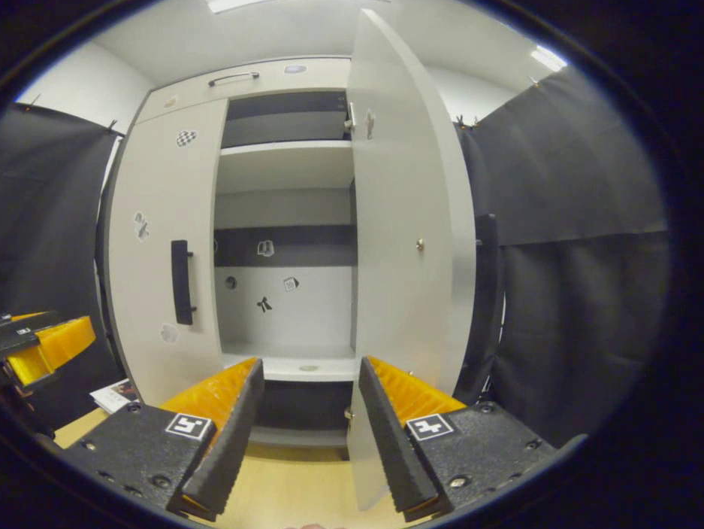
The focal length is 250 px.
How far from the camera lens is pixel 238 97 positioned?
0.33 m

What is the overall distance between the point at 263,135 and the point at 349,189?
0.29m

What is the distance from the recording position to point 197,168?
0.32 metres

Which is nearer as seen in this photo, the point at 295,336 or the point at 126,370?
the point at 126,370

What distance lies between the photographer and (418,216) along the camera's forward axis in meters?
0.14

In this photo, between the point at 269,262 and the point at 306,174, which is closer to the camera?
the point at 306,174

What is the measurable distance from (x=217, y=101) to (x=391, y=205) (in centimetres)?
45.1

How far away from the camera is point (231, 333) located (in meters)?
0.63

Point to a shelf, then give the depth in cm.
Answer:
[285, 166], 43.4 cm

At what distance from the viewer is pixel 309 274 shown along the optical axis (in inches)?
25.45

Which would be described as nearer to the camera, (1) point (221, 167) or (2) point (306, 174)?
(1) point (221, 167)

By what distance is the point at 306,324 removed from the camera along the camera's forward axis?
0.65 metres

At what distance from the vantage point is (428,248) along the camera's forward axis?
128 mm

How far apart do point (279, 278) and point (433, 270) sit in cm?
57.3

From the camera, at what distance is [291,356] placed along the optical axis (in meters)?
0.50

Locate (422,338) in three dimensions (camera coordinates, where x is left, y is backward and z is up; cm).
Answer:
(-4.3, -13.0, -4.8)

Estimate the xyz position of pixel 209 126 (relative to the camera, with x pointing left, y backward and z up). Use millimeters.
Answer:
(251, -321, 302)

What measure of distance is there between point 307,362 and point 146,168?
56.3 centimetres
